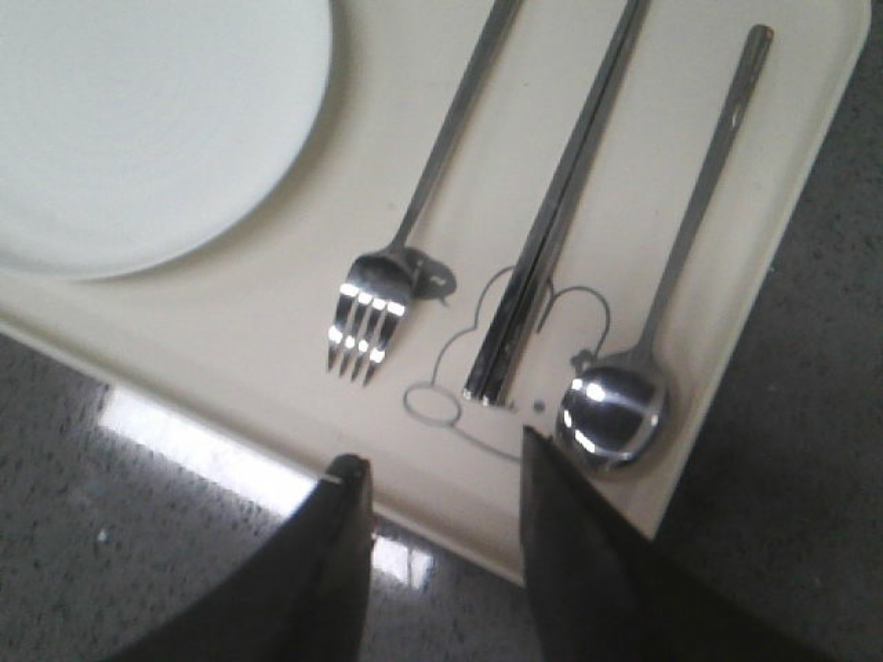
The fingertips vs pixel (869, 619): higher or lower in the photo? higher
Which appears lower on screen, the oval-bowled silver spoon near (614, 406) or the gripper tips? the gripper tips
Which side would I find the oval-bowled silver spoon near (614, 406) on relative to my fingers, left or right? right
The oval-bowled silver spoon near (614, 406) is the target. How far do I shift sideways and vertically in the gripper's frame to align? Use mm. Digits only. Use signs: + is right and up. (57, -41)
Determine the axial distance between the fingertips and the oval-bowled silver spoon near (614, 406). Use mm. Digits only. 112
